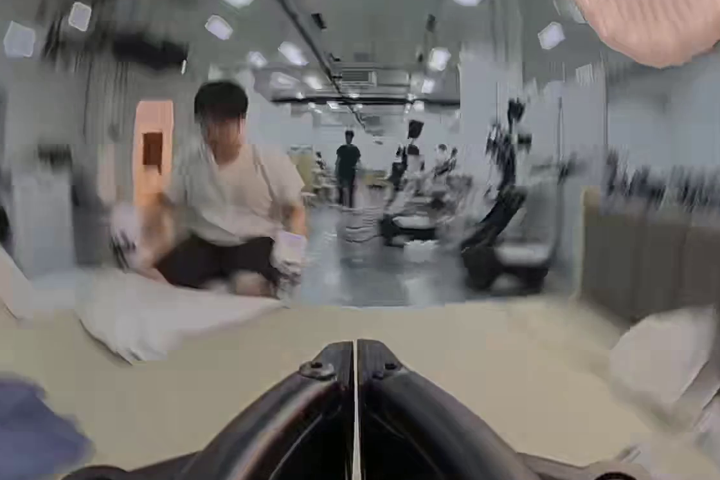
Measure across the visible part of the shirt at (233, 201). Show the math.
True size: about 35.7 cm
Edge pixels: (233, 160), (235, 244)
Apparent size = sqrt((235 - 233)^2 + (244 - 160)^2) = 84 px
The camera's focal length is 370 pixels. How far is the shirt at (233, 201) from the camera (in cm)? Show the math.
Depth = focal length * true size / apparent size = 370 * 35.7 / 84 = 157.3 cm
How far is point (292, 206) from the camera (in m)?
1.583
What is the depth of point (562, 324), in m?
0.832
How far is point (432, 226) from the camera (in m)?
4.249
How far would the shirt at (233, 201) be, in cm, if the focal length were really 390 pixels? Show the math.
Depth = focal length * true size / apparent size = 390 * 35.7 / 84 = 165.8 cm
